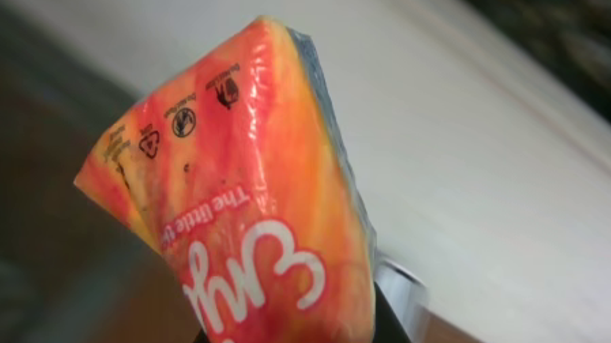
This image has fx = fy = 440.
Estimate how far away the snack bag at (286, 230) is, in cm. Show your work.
True size ≈ 5.2 cm
Endpoints: (169, 82), (371, 337)
Apparent size = sqrt((371 - 169)^2 + (337 - 82)^2) = 325 px
Depth = focal length * true size / apparent size = 440 * 5.2 / 325 = 7.0 cm
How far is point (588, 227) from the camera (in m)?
0.544
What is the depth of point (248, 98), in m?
0.066
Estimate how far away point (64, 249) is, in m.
0.465
